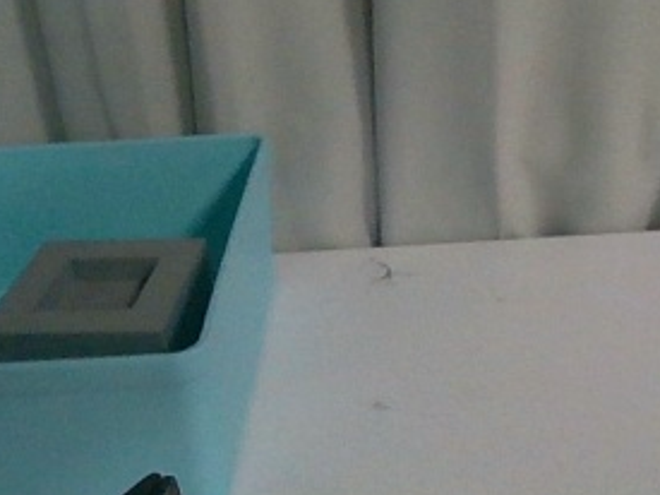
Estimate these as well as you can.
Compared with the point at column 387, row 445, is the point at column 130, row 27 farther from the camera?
Yes.
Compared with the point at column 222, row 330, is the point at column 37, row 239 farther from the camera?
Yes.
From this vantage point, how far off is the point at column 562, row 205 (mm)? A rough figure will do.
663
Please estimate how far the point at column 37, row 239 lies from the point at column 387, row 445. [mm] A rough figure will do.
288
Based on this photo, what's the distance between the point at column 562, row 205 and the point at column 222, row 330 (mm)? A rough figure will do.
311
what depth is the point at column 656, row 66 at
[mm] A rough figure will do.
605
